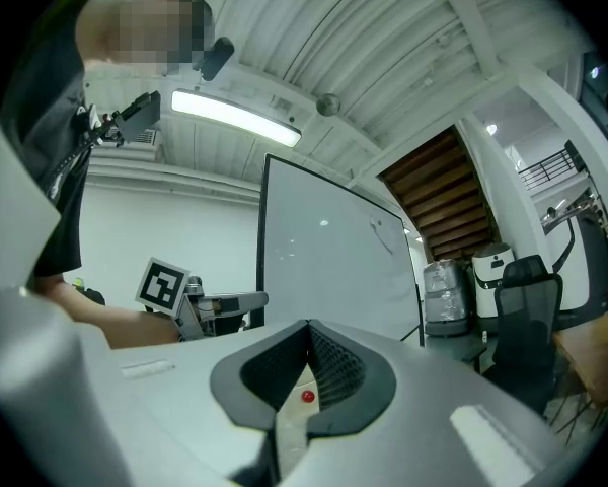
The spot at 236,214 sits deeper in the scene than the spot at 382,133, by 0.7 m.
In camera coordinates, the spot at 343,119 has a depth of 1.3 m.
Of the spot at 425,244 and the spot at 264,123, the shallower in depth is the spot at 264,123.
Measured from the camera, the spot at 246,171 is 2.1 m away.
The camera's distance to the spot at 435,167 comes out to 1.5 m.
